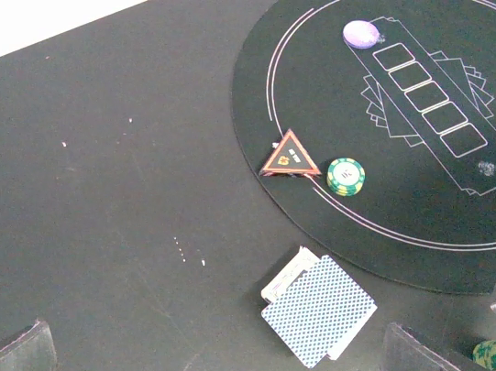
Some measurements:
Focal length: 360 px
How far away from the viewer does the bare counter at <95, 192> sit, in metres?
0.410 metres

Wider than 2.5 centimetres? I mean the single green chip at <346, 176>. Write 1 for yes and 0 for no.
1

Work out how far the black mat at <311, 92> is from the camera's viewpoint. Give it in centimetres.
45.1 centimetres

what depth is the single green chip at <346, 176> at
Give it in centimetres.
39.3 centimetres

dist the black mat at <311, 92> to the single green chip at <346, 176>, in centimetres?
12.9 centimetres

